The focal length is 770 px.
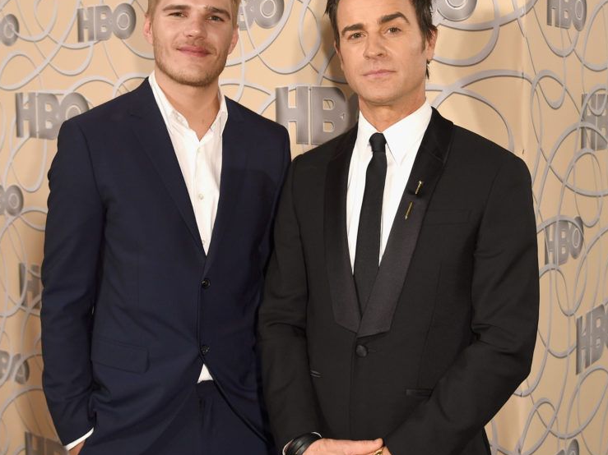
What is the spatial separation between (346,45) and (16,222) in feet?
5.15

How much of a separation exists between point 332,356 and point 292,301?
0.15 m

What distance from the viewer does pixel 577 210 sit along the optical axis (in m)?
1.96

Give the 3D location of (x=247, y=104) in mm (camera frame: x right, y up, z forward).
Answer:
(-154, 332, 2084)

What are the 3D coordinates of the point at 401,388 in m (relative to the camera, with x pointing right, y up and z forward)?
(0.17, -0.29, 1.41)

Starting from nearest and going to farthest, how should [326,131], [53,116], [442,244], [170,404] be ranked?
1. [442,244]
2. [170,404]
3. [326,131]
4. [53,116]

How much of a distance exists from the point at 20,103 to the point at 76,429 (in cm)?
131

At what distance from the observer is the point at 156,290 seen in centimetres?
163

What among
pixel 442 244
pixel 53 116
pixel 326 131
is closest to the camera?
pixel 442 244

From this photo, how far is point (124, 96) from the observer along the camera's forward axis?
5.61 feet

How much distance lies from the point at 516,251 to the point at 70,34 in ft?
5.37

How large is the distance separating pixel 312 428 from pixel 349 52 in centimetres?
71

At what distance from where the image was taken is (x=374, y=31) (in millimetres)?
1456

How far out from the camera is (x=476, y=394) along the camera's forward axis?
4.36 ft

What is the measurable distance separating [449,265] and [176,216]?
1.95ft

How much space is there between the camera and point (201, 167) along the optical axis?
171cm

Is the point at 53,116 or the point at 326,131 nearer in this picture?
the point at 326,131

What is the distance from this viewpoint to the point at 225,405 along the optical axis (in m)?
1.69

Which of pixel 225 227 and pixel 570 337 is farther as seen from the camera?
pixel 570 337

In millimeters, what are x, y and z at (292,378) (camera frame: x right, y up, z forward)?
(-22, -291, 1495)

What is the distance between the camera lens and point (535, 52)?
67.8 inches

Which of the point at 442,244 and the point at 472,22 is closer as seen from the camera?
the point at 442,244

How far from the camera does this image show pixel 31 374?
2.65 meters
